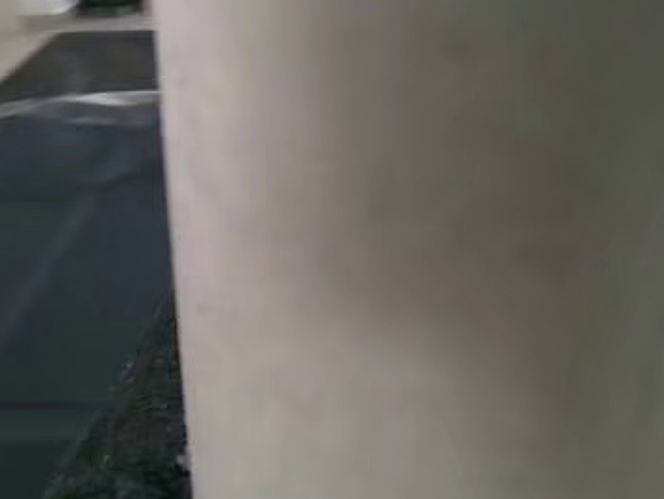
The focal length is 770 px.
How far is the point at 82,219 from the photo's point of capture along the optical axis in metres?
0.443

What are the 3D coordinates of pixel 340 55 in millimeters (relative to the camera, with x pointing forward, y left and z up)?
(42, -1, 11)

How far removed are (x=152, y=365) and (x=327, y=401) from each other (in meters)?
0.026

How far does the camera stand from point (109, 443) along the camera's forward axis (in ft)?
0.216

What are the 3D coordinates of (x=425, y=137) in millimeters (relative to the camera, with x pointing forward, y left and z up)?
(43, -5, 6)

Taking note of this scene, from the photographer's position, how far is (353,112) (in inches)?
1.71

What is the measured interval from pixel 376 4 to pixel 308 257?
0.62 inches

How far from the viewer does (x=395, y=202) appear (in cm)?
4.5

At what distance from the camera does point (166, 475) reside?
0.064 meters

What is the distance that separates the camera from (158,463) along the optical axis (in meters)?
0.064

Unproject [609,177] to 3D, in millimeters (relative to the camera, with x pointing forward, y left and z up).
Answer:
(43, -16, 4)

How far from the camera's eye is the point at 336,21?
1.64 inches

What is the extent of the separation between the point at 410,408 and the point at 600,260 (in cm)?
1.5

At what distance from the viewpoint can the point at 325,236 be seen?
0.154ft

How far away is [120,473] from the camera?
64 mm

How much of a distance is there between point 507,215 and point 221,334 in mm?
23

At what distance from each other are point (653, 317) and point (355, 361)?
0.060ft
